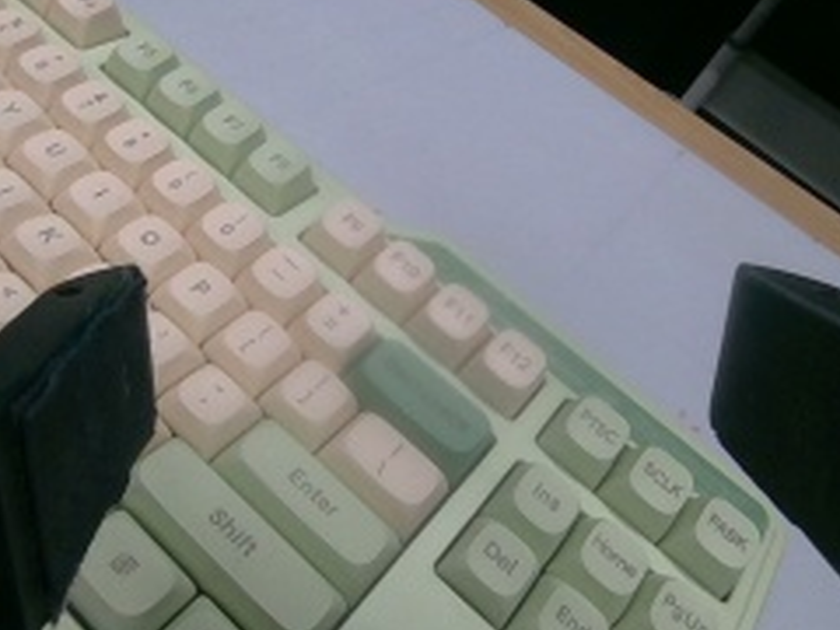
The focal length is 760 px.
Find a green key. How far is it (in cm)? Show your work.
Pixel: (397, 383)
Endpoints: (365, 358), (479, 457)
Span in pixels = sqrt((479 - 365)^2 + (457 - 358)^2) = 151 px
Actual span: about 3.5 cm
Distance = focal length * actual span / span in pixels = 760 * 3.5 / 151 = 17.6 cm
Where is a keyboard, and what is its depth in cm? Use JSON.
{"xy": [421, 523], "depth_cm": 17.1}
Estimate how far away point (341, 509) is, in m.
0.160
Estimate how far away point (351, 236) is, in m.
0.207
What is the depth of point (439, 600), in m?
0.160
